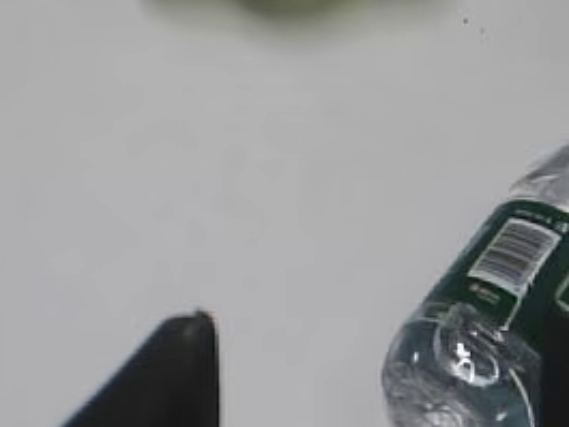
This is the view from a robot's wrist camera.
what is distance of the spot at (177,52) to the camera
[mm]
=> 510 mm
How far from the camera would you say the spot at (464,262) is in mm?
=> 346 mm
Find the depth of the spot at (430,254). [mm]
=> 433 mm
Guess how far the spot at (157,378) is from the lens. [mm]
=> 102 mm
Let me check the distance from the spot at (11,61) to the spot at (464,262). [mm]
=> 264 mm
